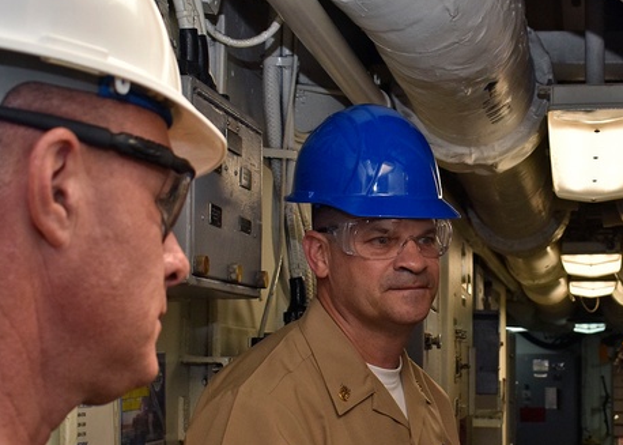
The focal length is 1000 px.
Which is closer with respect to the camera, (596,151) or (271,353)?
(271,353)

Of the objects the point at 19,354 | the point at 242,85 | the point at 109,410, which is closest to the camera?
the point at 19,354

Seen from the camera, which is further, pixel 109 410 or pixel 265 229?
pixel 265 229

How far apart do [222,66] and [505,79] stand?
820 mm

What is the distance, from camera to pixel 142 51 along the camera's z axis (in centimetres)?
97

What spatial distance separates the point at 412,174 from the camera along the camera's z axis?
2239 millimetres

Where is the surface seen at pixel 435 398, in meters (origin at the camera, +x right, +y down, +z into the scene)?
(0.30, 0.43, 2.42)

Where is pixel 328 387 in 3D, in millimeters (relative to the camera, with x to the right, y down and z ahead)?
(35, 335, 2038)

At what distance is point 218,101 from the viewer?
2215mm

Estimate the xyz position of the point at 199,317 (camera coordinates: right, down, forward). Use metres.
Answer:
(-0.28, 0.24, 2.54)

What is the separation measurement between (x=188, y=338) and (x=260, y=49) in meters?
0.87

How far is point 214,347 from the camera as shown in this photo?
2.60m

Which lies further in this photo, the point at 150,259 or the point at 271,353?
the point at 271,353

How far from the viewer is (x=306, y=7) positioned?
2330 mm

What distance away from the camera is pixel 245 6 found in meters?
2.92

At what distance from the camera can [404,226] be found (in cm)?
223

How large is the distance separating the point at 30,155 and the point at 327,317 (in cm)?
135

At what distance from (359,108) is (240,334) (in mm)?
802

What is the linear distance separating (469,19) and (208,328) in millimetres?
1003

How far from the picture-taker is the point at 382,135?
228 centimetres

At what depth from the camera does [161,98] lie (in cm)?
100

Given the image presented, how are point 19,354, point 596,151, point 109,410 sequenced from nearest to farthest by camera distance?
1. point 19,354
2. point 109,410
3. point 596,151

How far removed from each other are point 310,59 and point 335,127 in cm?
103
